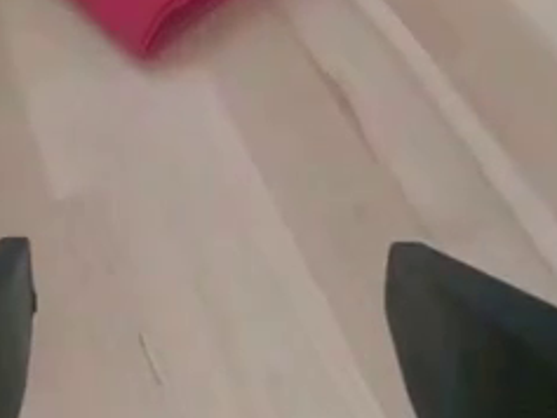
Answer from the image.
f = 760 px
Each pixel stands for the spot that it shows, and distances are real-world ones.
The point at (306, 34) lies at a distance from the point at (541, 360) of about 322 mm.
The point at (243, 252) lies at a distance from the point at (414, 66) of about 118 mm.
The point at (494, 88) appears at a camera distance of 351 mm.
Seen from the camera, the point at (504, 38) lies at a depth of 363 mm.
